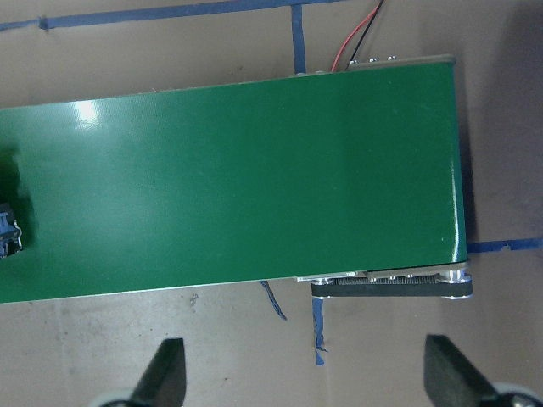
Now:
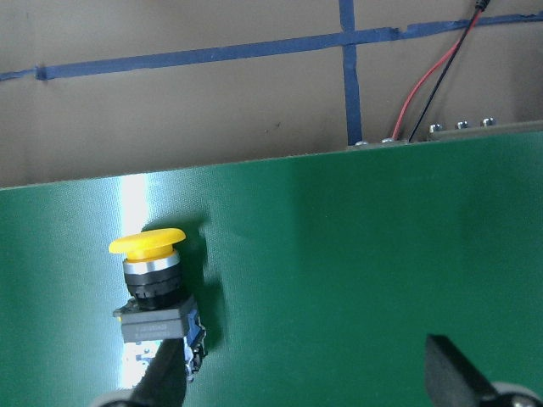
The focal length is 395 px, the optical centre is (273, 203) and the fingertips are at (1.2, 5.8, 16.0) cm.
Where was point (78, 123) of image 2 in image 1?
[75, 65]
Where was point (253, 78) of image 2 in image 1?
[220, 30]
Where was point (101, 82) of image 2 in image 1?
[94, 32]
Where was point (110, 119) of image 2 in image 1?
[102, 63]
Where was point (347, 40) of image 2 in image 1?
[294, 1]
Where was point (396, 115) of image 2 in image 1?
[332, 61]
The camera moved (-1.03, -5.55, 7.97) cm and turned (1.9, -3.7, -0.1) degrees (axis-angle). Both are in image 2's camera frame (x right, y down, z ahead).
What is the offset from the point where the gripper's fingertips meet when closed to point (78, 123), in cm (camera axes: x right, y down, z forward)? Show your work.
Match in image 1: (75, 65)
Lens distortion: small
Without the rotation = (75, 65) rotated by (-1.9, 3.7, 0.1) degrees = (108, 83)
Disparity in y = 83 − 123 = -40 px
Pixels from centre = 83 − 203 = -120 px
Depth = (focal length × move down − pixels from centre × move ahead) / disparity = (395 × (-5.55) − (-120) × 7.97) / (-40) = (-2192.25 − (-956.4)) / (-40) = -1235.85 / (-40) = 30.9 cm
Right of the camera = (x − centre x) × depth / focal length = (78 − 273) × 30.9 / 395 = -15.3 cm
Down from the camera = (y − centre y) × depth / focal length = (123 − 203) × 30.9 / 395 = -6.3 cm
From the fingertips = (right, down, depth) − fingertips = (-15.3, -6.3, 30.9) − (1.2, 5.8, 16.0) = (-16.5, -12.1, 14.9) cm
Between the fingers? no
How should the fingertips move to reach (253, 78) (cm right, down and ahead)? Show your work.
Match in image 1: (220, 30)
Lens distortion: small
Without the rotation = (220, 30) rotated by (-1.9, 3.7, 0.1) degrees = (247, 46)
Disparity in y = 46 − 78 = -32 px
Pixels from centre = 46 − 203 = -157 px
Depth = (focal length × move down − pixels from centre × move ahead) / disparity = (395 × (-5.55) − (-157) × 7.97) / (-32) = (-2192.25 − (-1251.29)) / (-32) = -940.96 / (-32) = 29.4 cm
Right of the camera = (x − centre x) × depth / focal length = (253 − 273) × 29.4 / 395 = -1.5 cm
Down from the camera = (y − centre y) × depth / focal length = (78 − 203) × 29.4 / 395 = -9.3 cm
From the fingertips = (right, down, depth) − fingertips = (-1.5, -9.3, 29.4) − (1.2, 5.8, 16.0) = (-2.7, -15.1, 13.4) cm
Between the fingers? no
